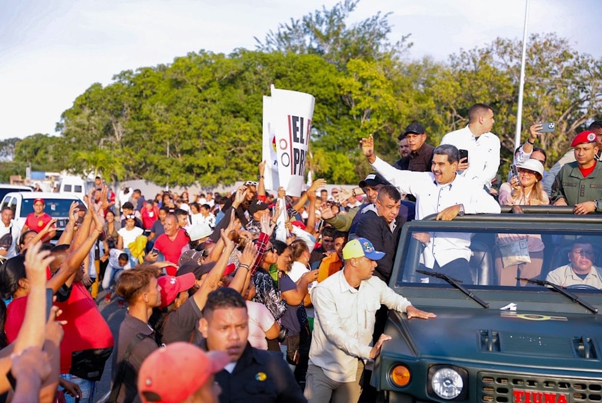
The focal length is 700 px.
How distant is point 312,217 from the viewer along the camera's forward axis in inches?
403

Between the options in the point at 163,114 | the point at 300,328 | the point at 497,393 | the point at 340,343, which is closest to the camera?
the point at 497,393

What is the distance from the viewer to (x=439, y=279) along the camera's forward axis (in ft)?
17.3

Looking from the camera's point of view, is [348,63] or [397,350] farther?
[348,63]

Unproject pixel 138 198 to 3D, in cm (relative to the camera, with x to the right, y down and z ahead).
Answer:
(-526, -10, 2252)

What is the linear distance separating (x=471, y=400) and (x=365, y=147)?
3.12 m

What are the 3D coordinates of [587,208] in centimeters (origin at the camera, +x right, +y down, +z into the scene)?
(236, 5, 573)

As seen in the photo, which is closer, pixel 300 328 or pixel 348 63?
pixel 300 328

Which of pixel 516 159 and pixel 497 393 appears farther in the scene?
pixel 516 159

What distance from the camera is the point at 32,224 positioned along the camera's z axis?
508 inches

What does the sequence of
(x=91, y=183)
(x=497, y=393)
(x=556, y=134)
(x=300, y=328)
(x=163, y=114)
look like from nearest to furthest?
(x=497, y=393) → (x=300, y=328) → (x=556, y=134) → (x=91, y=183) → (x=163, y=114)

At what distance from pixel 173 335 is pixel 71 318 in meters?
0.82

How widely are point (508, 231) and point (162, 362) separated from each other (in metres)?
3.70

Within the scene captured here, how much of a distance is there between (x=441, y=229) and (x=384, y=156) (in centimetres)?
4474

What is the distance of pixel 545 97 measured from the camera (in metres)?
31.9

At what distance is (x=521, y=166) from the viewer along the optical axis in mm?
6660

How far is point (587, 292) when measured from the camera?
5027 mm

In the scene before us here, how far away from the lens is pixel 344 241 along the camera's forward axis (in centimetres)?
783

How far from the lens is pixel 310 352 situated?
5285 mm

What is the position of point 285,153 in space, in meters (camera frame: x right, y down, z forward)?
(-0.21, -0.61, 8.99)

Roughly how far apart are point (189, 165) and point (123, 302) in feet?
117

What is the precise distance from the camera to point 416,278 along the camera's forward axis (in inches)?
210

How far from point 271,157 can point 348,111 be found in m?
41.2
